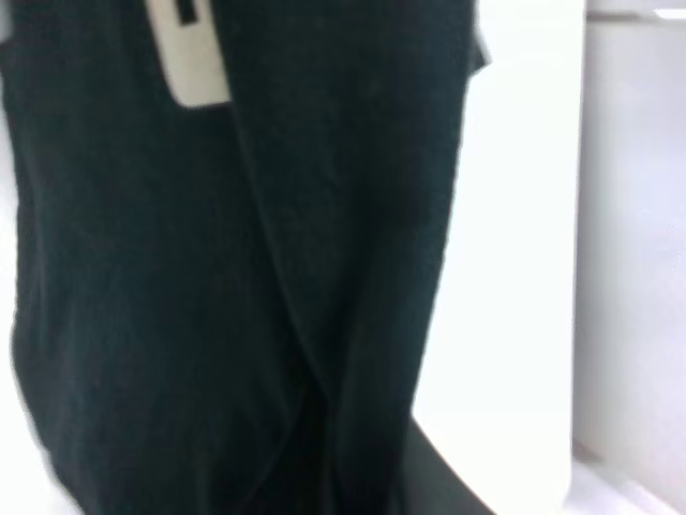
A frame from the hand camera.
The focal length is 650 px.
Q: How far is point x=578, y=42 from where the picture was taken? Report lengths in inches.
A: 16.7
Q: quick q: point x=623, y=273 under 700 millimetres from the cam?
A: Yep
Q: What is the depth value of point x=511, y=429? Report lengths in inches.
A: 21.3
